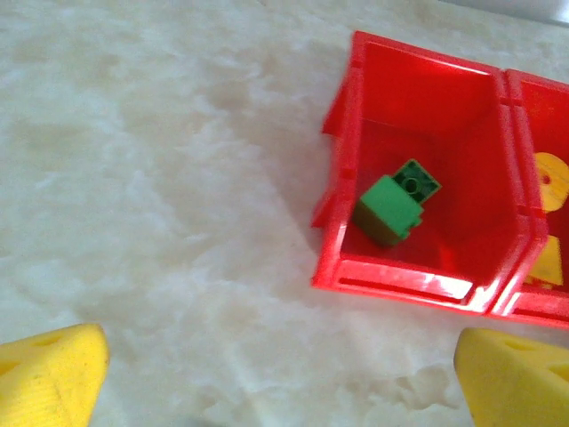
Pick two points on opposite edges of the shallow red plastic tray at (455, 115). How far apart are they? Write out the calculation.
Real size ≈ 18.1 cm
Edges: (434, 304), (470, 61)
Size in the image = √((470 − 434)² + (304 − 61)²) = 246 px
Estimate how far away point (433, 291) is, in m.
0.230
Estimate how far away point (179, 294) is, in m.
0.238
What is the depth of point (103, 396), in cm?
20.7
